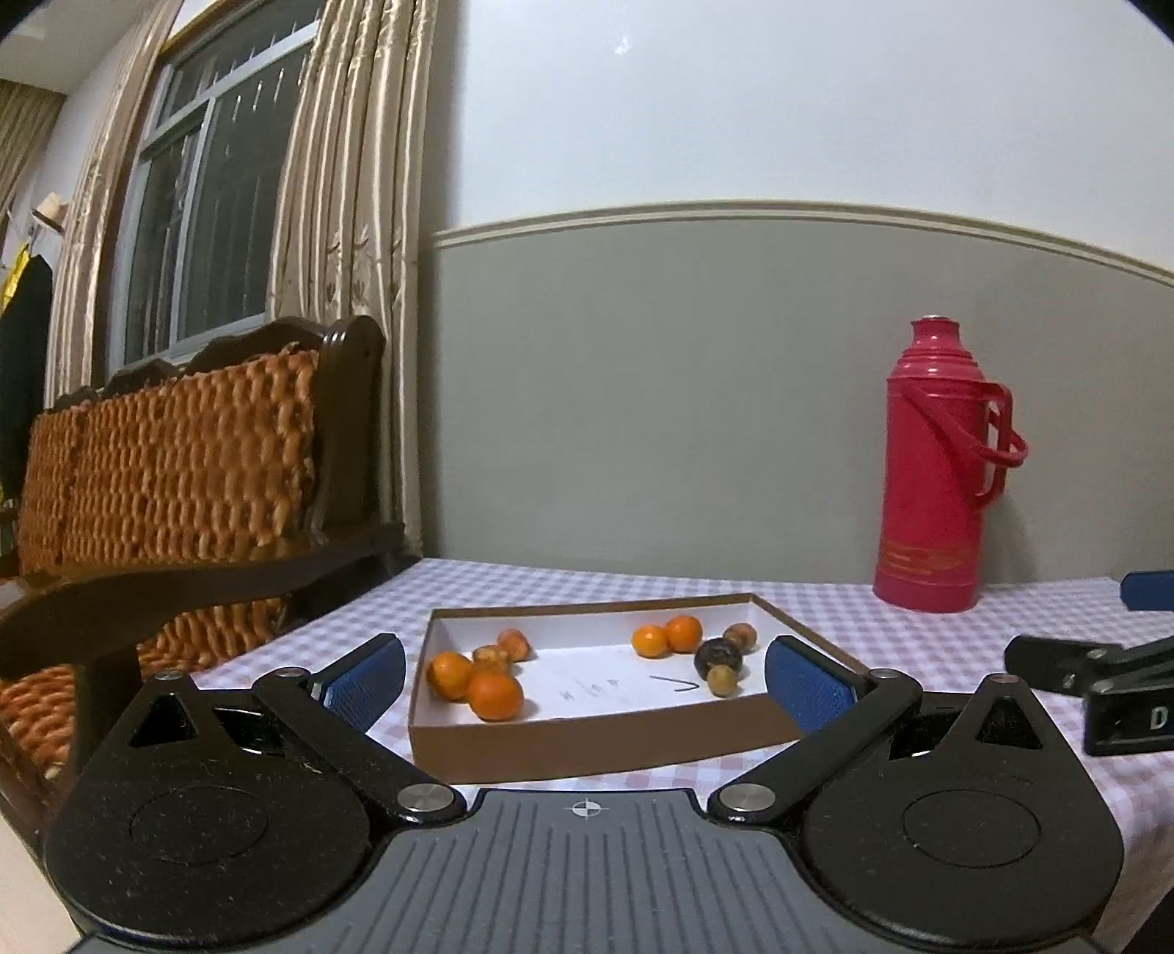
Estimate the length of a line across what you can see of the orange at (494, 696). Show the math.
True size ≈ 4.1 cm
Edges: (467, 693), (523, 701)
Apparent size = √((523 - 467)² + (701 - 693)²) = 57 px
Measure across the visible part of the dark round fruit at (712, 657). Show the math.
True size ≈ 4.1 cm
Edges: (693, 661), (740, 652)
Apparent size = √((740 - 693)² + (661 - 652)²) = 48 px
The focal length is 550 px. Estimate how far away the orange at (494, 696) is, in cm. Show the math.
Distance = focal length × true size / apparent size = 550 × 4.1 / 57 = 39.6 cm
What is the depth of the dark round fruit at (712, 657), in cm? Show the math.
Distance = focal length × true size / apparent size = 550 × 4.1 / 48 = 47.0 cm
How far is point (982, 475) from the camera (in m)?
0.54
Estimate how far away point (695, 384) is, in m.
0.77
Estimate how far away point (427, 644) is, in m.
0.43
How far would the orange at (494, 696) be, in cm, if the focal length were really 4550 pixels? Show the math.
Distance = focal length × true size / apparent size = 4550 × 4.1 / 57 = 327.3 cm
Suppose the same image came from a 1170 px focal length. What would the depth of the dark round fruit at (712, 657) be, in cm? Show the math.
Distance = focal length × true size / apparent size = 1170 × 4.1 / 48 = 99.9 cm
